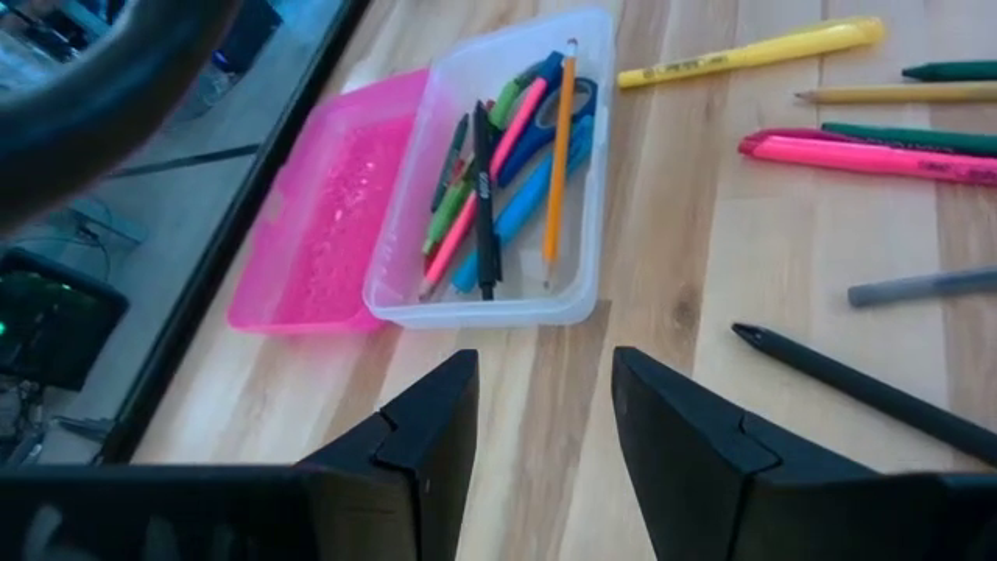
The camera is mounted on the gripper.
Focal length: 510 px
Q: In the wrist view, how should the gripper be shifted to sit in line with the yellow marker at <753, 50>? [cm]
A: Right 12.9 centimetres and up 8.3 centimetres
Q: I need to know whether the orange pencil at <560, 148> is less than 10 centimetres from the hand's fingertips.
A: No
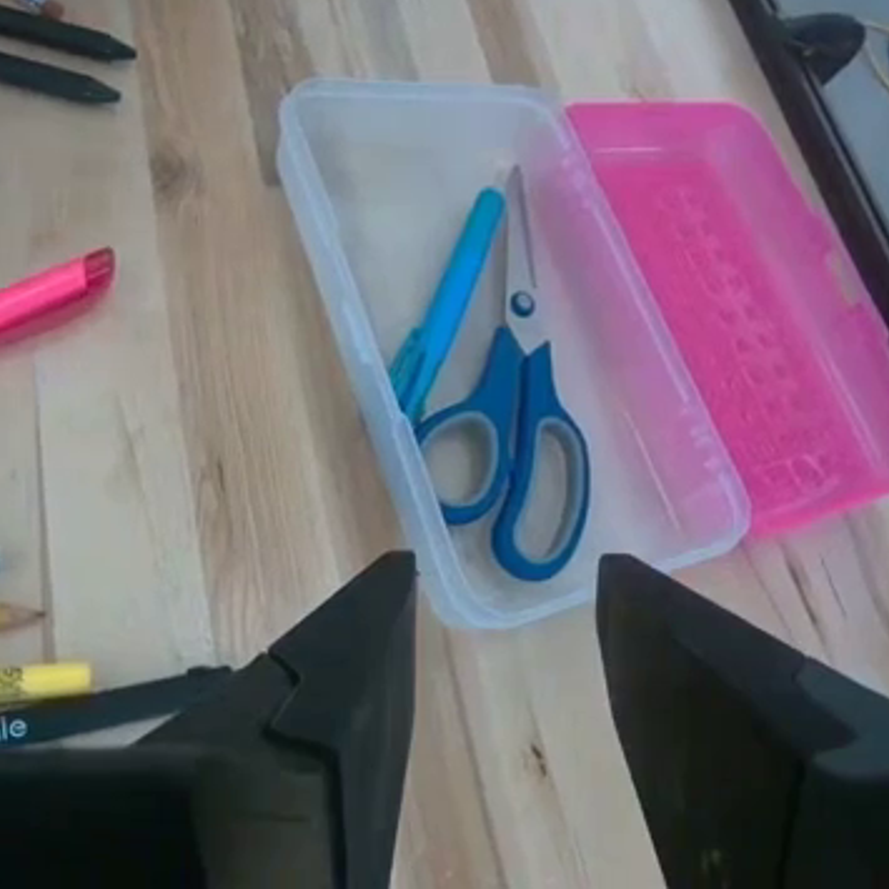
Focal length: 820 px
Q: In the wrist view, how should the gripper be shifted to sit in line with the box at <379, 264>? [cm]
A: Left 3.3 centimetres and up 0.8 centimetres
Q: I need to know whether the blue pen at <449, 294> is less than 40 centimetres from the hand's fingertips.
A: Yes
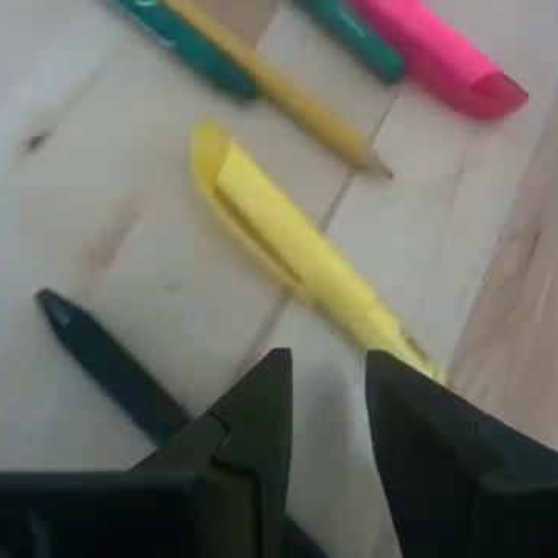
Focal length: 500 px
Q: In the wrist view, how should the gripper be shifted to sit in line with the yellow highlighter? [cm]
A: Left 0.7 centimetres and up 1.8 centimetres
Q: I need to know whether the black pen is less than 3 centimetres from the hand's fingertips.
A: No
